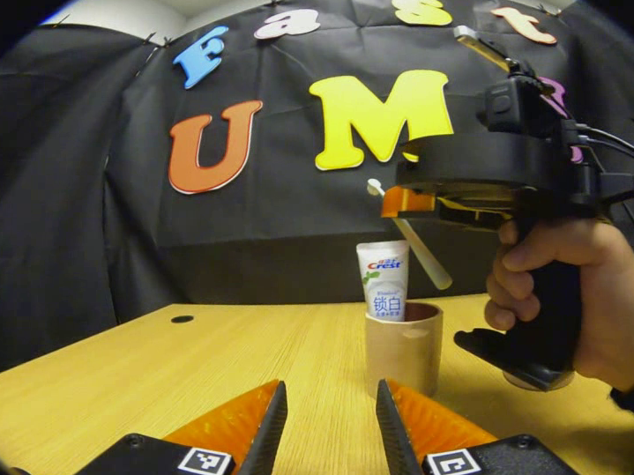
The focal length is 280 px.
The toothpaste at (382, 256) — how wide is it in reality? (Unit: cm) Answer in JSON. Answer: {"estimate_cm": 3.8}
